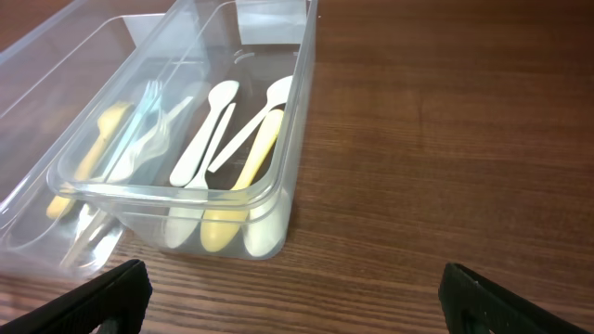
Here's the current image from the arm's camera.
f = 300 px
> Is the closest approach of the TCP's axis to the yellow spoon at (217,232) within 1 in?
Nope.
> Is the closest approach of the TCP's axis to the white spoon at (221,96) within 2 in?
Nope.
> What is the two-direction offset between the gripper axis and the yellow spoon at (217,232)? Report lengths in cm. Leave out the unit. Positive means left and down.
[4.9, 4.6]
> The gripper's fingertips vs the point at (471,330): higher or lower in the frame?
Higher.
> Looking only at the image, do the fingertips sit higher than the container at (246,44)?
Nope.
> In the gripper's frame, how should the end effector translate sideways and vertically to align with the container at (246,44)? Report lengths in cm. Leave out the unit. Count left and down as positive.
[6.8, -5.1]
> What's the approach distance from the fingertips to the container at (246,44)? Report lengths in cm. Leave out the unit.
37.3
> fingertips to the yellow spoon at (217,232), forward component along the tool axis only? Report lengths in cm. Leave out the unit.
8.3
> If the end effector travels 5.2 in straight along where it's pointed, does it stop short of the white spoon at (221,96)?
Yep.
